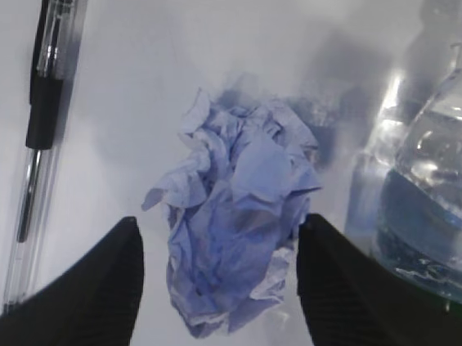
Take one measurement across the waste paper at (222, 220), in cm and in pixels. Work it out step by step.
Real size ≈ 9.1 cm
Edges: (187, 328), (261, 101)
Apparent size = √((261 - 187)² + (328 - 101)²) = 239 px
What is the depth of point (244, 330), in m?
0.185
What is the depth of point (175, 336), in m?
0.187
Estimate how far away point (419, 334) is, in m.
0.064
